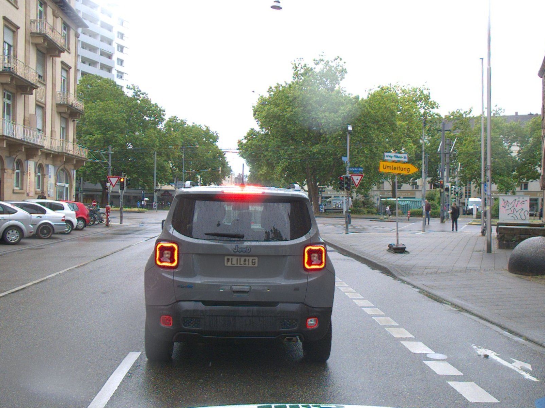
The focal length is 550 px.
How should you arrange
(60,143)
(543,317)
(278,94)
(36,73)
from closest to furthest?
(543,317), (36,73), (60,143), (278,94)

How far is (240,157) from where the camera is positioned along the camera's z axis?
7885 centimetres

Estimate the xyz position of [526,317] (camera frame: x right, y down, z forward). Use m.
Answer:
(3.52, 1.50, 7.63)

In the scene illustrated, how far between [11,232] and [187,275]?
17.0 m

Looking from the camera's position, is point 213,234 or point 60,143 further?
point 60,143

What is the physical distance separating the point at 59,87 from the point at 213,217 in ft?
135

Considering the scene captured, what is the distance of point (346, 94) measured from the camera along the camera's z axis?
259ft

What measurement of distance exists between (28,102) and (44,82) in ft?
12.0

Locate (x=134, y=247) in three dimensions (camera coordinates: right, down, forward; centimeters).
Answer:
(-477, 143, 1896)

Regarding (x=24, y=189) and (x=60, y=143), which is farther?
(x=60, y=143)

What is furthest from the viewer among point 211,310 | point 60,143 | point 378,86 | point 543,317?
point 378,86

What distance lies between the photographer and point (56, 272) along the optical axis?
40.4 ft

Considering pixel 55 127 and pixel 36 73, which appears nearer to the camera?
pixel 36 73

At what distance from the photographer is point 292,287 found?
4.86m

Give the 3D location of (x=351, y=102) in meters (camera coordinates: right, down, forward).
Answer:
(10.09, -12.42, 70.78)

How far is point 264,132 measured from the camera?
7690cm

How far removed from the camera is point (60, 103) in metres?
41.8

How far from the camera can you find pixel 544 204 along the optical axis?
2252 cm

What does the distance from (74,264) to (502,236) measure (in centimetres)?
1271

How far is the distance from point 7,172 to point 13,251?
16935mm

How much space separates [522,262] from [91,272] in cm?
933

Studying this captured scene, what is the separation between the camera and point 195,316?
15.6 ft

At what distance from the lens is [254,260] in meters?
4.77
